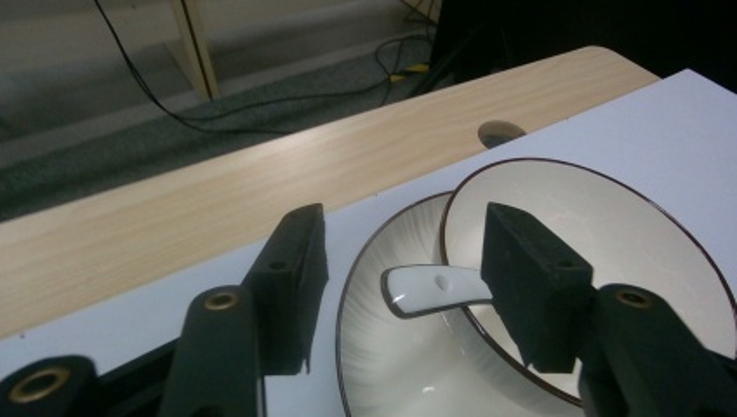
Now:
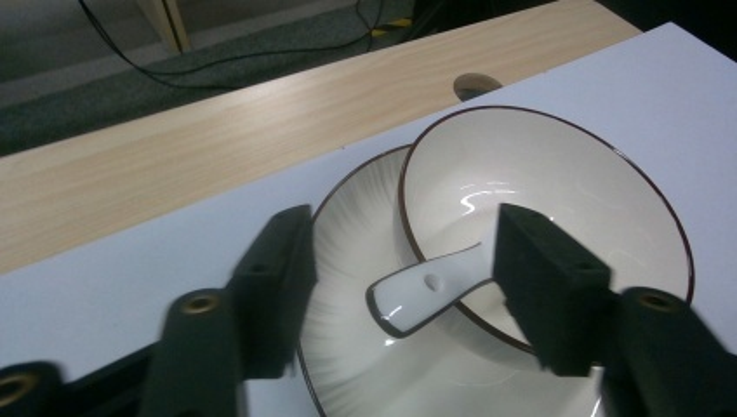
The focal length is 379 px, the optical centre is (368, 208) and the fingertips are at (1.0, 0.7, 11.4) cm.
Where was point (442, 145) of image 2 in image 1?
[478, 195]
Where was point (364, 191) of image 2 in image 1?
[400, 239]
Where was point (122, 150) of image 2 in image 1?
[168, 197]
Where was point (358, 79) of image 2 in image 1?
[386, 128]
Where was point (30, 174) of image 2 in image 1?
[86, 220]
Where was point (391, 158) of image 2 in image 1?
[425, 207]
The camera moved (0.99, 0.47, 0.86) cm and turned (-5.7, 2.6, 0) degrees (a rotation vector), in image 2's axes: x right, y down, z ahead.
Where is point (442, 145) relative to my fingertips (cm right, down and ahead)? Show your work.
Match in image 1: (478, 195)
Lens distortion: small, but the shift is too small to rely on once the turn is undone
Depth ~ 16.8 cm
Right of the camera = (x - centre x) * depth / focal length = (442 - 368) * 16.8 / 379 = 3.3 cm
Down from the camera = (y - centre y) * depth / focal length = (145 - 208) * 16.8 / 379 = -2.8 cm
From the fingertips = (right, down, depth) - fingertips = (3.3, -2.8, 16.8) - (1.0, 0.7, 11.4) = (2.3, -3.5, 5.4) cm
If I closed now, would that point be between the fingertips? no
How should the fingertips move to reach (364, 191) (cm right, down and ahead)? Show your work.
Match in image 1: (400, 239)
Lens distortion: small
Without the rotation = (400, 239) rotated by (5.7, -2.6, 0) degrees = (383, 201)
Shift in x = 383 - 364 = 19 px
Pixels from centre = 383 - 368 = 15 px
Depth = (focal length * move right - pixels from centre * move ahead) / shift = (379 * 0.99 - 15 * 0.86) / 19 = (375.21 - 12.9) / 19 = 362.31 / 19 = 19.1 cm
Right of the camera = (x - centre x) * depth / focal length = (364 - 368) * 19.1 / 379 = -0.2 cm
Down from the camera = (y - centre y) * depth / focal length = (191 - 208) * 19.1 / 379 = -0.9 cm
From the fingertips = (right, down, depth) - fingertips = (-0.2, -0.9, 19.1) - (1.0, 0.7, 11.4) = (-1.2, -1.6, 7.7) cm
If I closed now, would that point be between the fingertips? no
